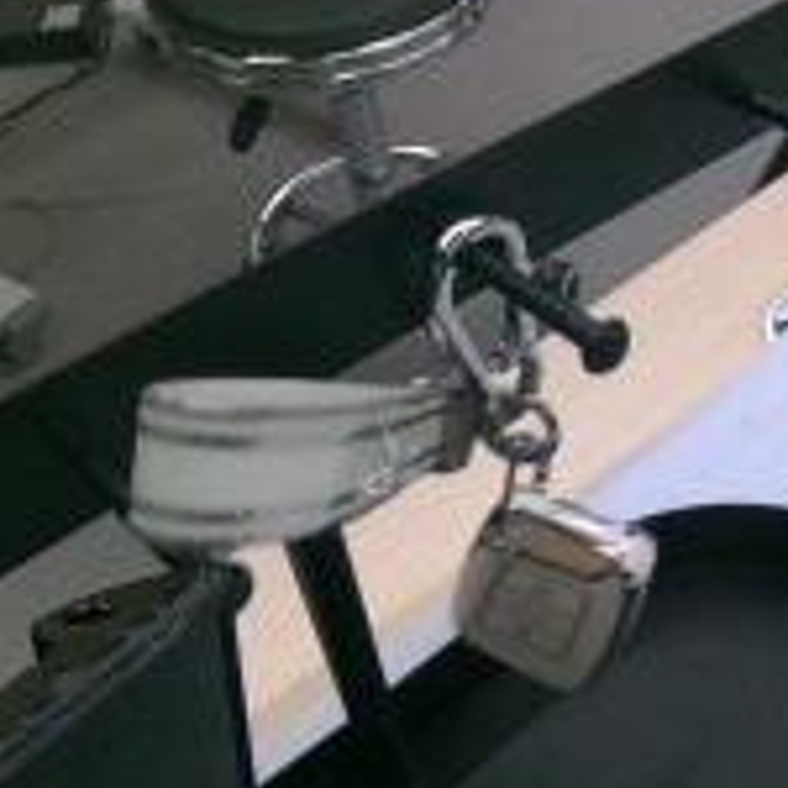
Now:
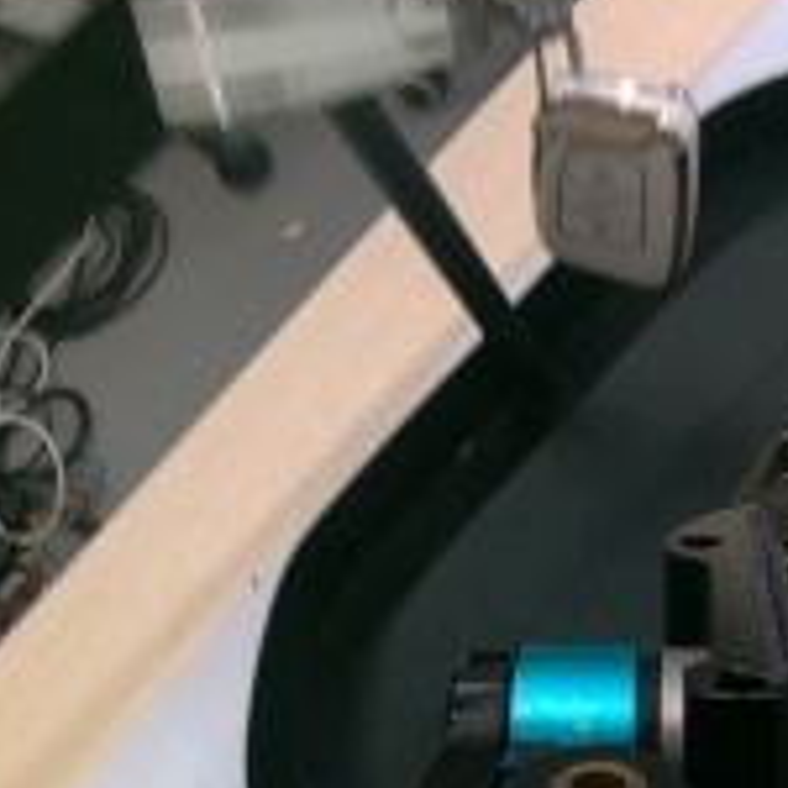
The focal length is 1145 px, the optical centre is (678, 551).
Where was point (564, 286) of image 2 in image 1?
[452, 669]
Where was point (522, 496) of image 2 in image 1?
out of view
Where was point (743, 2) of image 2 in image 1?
[648, 419]
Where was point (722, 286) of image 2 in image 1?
[605, 701]
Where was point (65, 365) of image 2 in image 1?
out of view
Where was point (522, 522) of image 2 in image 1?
out of view
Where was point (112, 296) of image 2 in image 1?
out of view
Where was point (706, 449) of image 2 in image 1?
out of view
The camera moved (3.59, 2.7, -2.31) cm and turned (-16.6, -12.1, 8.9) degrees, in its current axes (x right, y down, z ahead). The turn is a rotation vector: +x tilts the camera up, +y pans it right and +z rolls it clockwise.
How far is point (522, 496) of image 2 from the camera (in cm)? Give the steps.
Match in image 1: out of view, so can't triangulate
Depth ≈ 34.9 cm
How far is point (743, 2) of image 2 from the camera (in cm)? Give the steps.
Match in image 1: (648, 419)
Lens distortion: small
Corrected for the turn = (648, 419) rotated by (16.6, 12.1, -8.9) degrees = (851, 43)
Parallax in x = 851 - 743 = 108 px
Pixels from centre = 851 - 678 = 173 px
Depth = (focal length * move right - pixels from centre * move ahead) / parallax = (1145 * 3.59 - 173 * (-2.31)) / 108 = (4110.55 - (-399.63)) / 108 = 4510.18 / 108 = 41.8 cm
